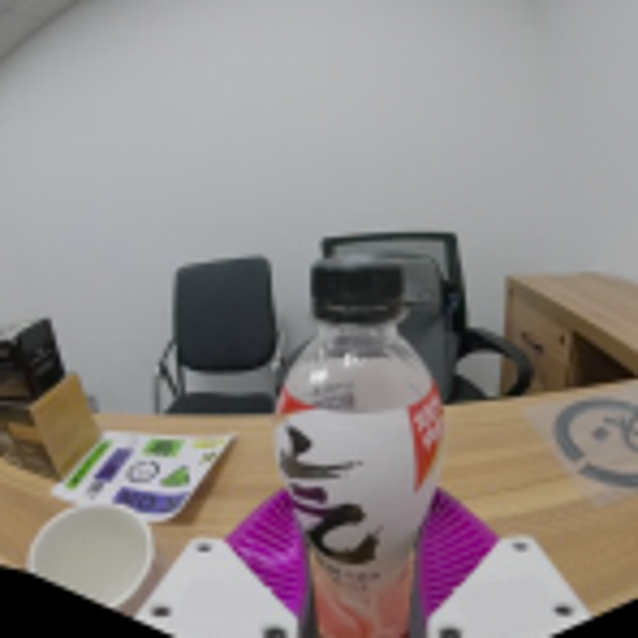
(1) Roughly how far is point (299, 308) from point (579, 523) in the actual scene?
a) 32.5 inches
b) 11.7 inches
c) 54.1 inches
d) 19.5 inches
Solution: c) 54.1 inches
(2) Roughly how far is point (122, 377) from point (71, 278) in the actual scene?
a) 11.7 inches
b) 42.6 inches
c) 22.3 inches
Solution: c) 22.3 inches
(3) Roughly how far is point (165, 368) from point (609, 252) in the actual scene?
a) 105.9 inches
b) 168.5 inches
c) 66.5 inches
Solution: c) 66.5 inches
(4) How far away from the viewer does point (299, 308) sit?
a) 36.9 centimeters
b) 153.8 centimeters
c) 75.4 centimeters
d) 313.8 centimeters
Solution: b) 153.8 centimeters
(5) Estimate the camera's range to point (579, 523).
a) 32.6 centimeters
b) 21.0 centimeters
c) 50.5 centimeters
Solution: b) 21.0 centimeters
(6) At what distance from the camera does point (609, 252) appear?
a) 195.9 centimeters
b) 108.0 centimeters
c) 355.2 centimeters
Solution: b) 108.0 centimeters
